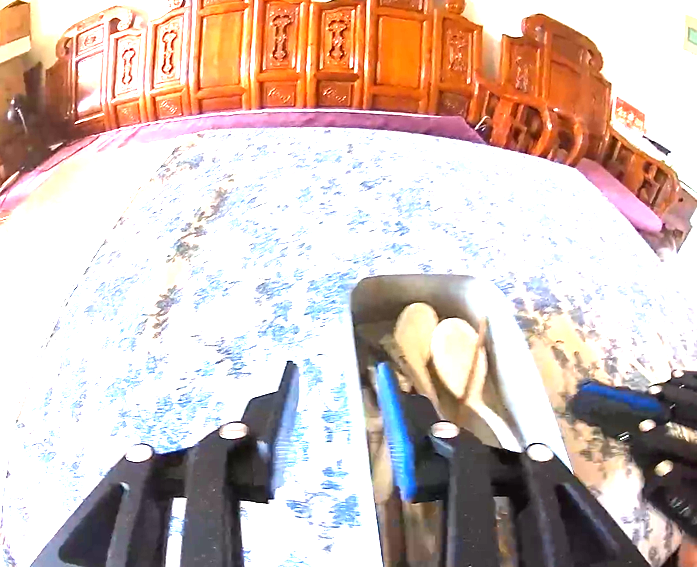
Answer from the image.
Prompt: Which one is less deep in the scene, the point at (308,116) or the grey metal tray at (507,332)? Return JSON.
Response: {"result": "grey metal tray at (507,332)"}

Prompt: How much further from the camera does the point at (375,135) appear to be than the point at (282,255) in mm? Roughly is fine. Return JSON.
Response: {"result_mm": 271}

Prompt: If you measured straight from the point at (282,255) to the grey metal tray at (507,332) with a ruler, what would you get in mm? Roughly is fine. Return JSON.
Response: {"result_mm": 223}

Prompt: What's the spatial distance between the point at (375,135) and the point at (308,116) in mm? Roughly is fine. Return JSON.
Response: {"result_mm": 547}

